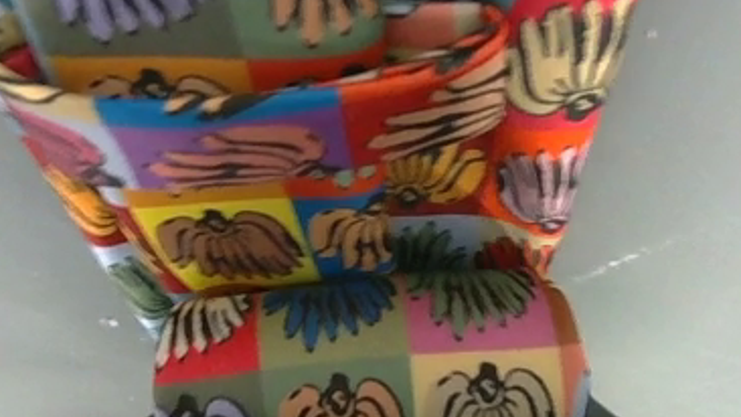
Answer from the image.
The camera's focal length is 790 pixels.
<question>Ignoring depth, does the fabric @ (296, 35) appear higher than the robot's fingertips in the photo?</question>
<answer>Yes.</answer>
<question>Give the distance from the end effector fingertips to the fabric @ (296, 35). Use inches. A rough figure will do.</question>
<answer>4 inches, roughly.</answer>
